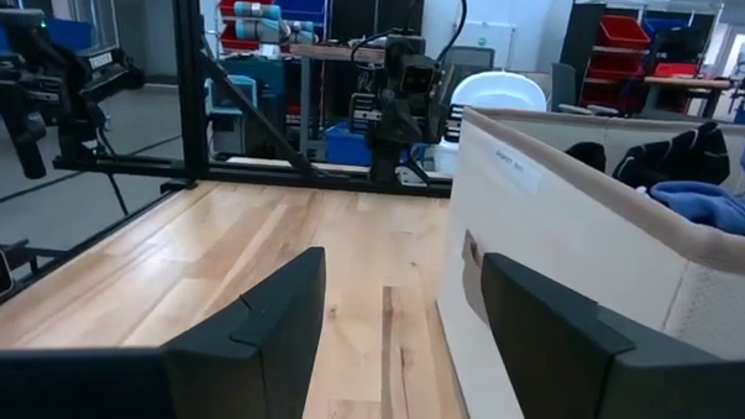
[request] If the gripper moves 300 mm in the direction it points, is it still short of the garment seen at x=686, y=158, or not? (Y/N)
[reply] N.
[request] I need to center on the garment seen at x=686, y=158. Shift left or right?
[reply] Right.
